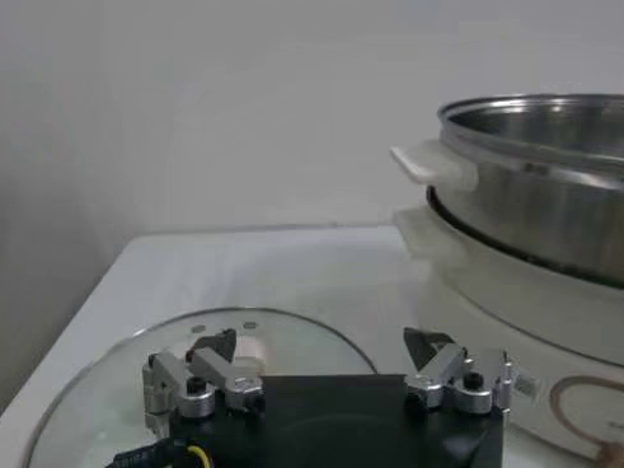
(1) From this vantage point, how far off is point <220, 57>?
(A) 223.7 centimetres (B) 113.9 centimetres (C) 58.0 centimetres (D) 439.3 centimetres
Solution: (C) 58.0 centimetres
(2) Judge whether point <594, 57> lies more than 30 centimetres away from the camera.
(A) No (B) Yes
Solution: (B) Yes
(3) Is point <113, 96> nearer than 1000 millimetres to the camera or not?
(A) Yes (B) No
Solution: (A) Yes
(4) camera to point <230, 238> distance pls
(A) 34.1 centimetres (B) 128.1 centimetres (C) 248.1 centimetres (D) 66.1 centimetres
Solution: (D) 66.1 centimetres
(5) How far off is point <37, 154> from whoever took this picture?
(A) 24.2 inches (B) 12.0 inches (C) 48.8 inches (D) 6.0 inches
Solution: (A) 24.2 inches
